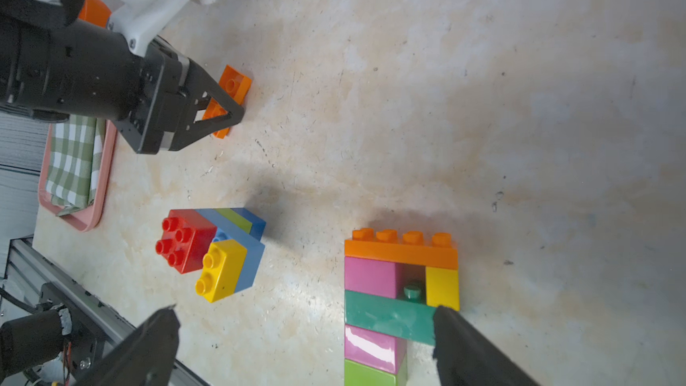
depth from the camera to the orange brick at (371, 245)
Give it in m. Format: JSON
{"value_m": 0.161}
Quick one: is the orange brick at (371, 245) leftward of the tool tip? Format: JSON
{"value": false}
